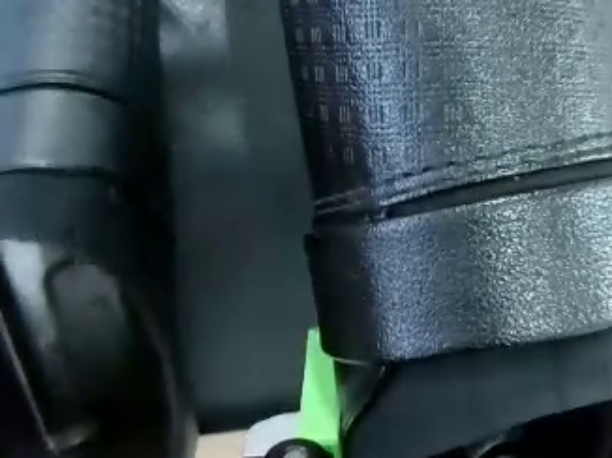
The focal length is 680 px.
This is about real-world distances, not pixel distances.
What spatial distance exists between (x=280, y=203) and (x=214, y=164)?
29mm

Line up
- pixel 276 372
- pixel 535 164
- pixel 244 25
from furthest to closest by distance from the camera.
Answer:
1. pixel 276 372
2. pixel 244 25
3. pixel 535 164

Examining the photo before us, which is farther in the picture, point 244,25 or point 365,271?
point 244,25

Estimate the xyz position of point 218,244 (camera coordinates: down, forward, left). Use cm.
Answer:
(0.6, 26.0, 3.3)

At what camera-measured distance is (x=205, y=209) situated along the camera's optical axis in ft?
0.84

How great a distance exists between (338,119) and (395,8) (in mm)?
19

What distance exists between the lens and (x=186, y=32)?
9.39 inches

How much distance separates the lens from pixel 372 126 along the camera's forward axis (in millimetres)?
100

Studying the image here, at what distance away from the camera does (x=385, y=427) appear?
104 mm

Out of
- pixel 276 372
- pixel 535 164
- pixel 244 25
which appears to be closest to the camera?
pixel 535 164

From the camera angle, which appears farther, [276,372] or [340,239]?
[276,372]

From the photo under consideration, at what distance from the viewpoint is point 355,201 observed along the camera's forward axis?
103 mm

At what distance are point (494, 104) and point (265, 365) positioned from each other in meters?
0.20

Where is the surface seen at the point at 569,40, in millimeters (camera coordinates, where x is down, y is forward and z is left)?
(-27, 92, -38)

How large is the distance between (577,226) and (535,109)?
18 mm

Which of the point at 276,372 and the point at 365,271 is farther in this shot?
the point at 276,372

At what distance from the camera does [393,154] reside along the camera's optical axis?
0.10 metres

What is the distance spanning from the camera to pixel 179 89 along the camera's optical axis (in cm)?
24.4

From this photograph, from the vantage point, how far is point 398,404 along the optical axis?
0.10 m

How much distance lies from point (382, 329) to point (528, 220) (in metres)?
0.03

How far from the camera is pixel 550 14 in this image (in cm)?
9.1

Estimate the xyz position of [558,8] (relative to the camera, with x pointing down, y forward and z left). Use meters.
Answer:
(-0.032, 0.091, -0.037)
